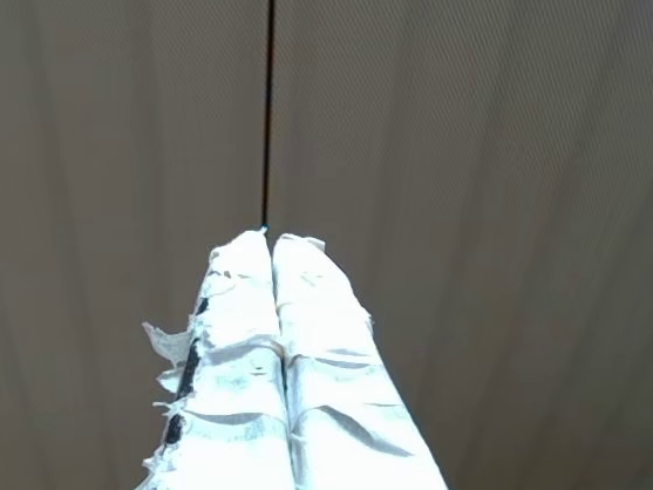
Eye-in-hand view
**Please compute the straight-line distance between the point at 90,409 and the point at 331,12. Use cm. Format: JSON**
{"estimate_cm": 33.6}

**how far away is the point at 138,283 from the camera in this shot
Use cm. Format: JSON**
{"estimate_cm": 48.7}

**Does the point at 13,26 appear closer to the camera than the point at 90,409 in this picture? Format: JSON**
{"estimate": true}

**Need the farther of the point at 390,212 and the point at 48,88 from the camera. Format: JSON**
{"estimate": "point at 390,212"}

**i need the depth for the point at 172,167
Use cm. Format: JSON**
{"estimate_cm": 43.7}

